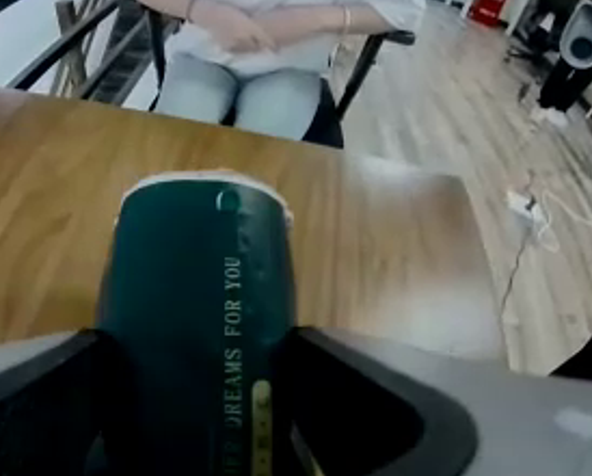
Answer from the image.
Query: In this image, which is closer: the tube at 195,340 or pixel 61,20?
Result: tube at 195,340
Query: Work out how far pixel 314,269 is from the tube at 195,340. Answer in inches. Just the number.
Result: 6.8
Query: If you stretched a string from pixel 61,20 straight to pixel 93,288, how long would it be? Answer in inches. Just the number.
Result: 133.1
